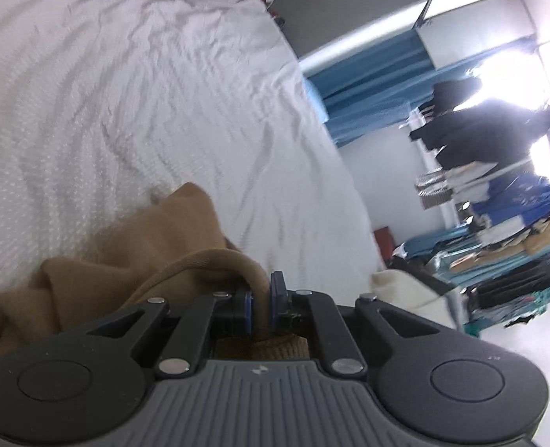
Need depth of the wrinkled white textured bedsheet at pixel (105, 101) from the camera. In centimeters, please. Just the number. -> 25.4
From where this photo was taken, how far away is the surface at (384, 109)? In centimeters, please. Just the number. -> 146.3
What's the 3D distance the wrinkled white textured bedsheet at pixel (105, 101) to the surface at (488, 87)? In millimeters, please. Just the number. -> 2054
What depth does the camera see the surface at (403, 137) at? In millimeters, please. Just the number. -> 2173
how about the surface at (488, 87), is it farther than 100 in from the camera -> No
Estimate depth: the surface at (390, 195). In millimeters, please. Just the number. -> 2410
